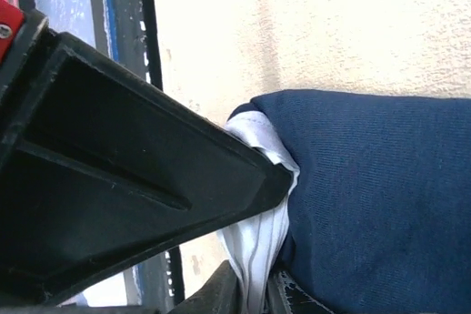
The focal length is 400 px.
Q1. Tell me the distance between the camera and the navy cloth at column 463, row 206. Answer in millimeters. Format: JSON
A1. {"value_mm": 84}

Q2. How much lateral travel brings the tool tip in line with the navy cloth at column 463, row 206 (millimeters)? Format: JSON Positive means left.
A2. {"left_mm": -45}

